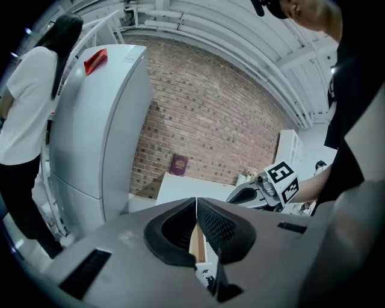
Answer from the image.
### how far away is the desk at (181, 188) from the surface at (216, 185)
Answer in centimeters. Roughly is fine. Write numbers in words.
Fifty-one centimetres

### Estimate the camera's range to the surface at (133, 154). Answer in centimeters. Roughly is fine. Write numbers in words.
Eighty centimetres

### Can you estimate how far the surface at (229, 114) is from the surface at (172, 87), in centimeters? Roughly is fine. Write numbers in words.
Seventy-eight centimetres

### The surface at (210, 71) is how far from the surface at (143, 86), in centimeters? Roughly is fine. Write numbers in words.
Ninety-six centimetres

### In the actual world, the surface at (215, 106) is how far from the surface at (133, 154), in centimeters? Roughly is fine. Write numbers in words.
One hundred seven centimetres

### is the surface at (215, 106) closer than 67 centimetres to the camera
No

